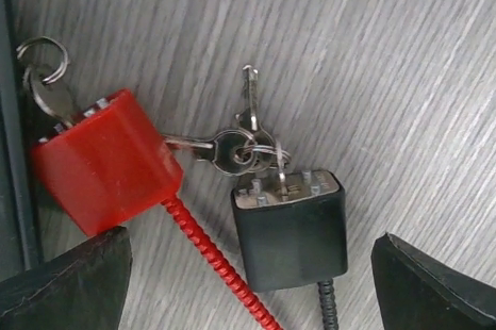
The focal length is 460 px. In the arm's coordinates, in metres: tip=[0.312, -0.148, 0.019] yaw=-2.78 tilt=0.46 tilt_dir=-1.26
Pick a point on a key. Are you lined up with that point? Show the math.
Key: at (221, 149)
Going straight down, the gripper lands at: (250, 240)
Gap right in the picture ≈ -0.008 m
Gap up in the picture ≈ 0.029 m
Picture right, in the arm's axes = (cos(yaw), sin(yaw)) = (cos(-2.78), sin(-2.78)) = (-0.935, -0.354)
Picture up, in the arm's axes = (-sin(yaw), cos(yaw)) = (0.354, -0.935)
Move = gap right * picture right + gap up * picture up = -0.008 * (-0.935, -0.354) + 0.029 * (0.354, -0.935) = (0.018, -0.024) m
Target = tip + move = (0.312, -0.148) + (0.018, -0.024) = (0.330, -0.172) m
Distance to move = sqrt(0.018^2 + (-0.024)^2) = 0.030 m
Lined up (within 0.02 m)? 0.030 >= 0.02, so no
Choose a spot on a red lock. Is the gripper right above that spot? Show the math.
Red lock: at (109, 170)
Going straight down, the gripper lands at: (250, 240)
Gap right in the picture ≈ -0.039 m
Gap up in the picture ≈ 0.029 m
Picture right, in the arm's axes = (cos(yaw), sin(yaw)) = (cos(-2.78), sin(-2.78)) = (-0.935, -0.354)
Picture up, in the arm's axes = (-sin(yaw), cos(yaw)) = (0.354, -0.935)
Move = gap right * picture right + gap up * picture up = -0.039 * (-0.935, -0.354) + 0.029 * (0.354, -0.935) = (0.047, -0.013) m
Target = tip + move = (0.312, -0.148) + (0.047, -0.013) = (0.359, -0.161) m
Distance to move = sqrt(0.047^2 + (-0.013)^2) = 0.049 m
Lined up (within 0.02 m)? 0.049 >= 0.02, so no
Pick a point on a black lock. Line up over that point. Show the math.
Black lock: at (286, 205)
Going straight down, the gripper lands at: (250, 240)
Gap right in the picture ≈ 0.010 m
Gap up in the picture ≈ 0.016 m
Picture right, in the arm's axes = (cos(yaw), sin(yaw)) = (cos(-2.78), sin(-2.78)) = (-0.935, -0.354)
Picture up, in the arm's axes = (-sin(yaw), cos(yaw)) = (0.354, -0.935)
Move = gap right * picture right + gap up * picture up = 0.010 * (-0.935, -0.354) + 0.016 * (0.354, -0.935) = (-0.004, -0.019) m
Target = tip + move = (0.312, -0.148) + (-0.004, -0.019) = (0.308, -0.167) m
Distance to move = sqrt((-0.004)^2 + (-0.019)^2) = 0.019 m
Lined up before the move (within 0.02 m)? 0.019 < 0.02, so yes
